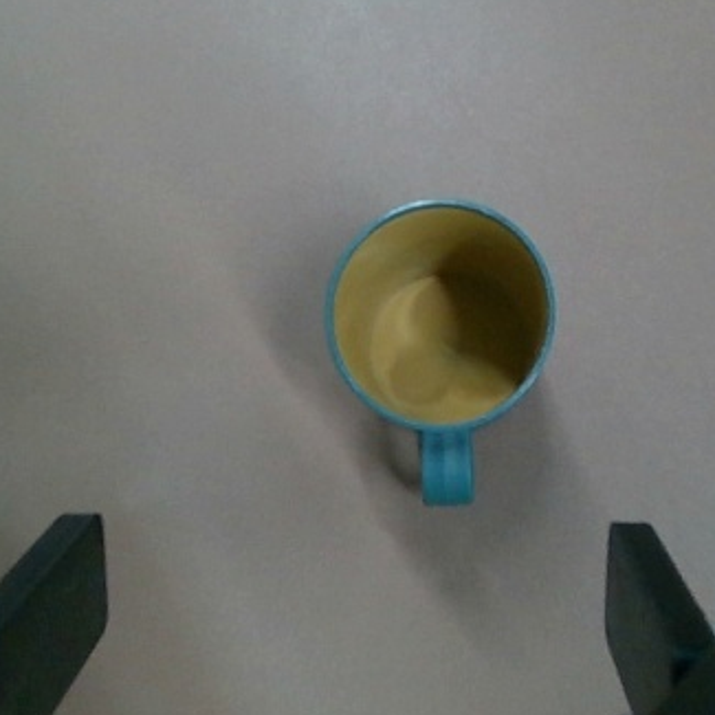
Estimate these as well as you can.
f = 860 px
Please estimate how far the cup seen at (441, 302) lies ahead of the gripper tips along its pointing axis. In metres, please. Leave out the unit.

0.238

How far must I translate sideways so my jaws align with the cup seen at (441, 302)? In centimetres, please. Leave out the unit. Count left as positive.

-2.4

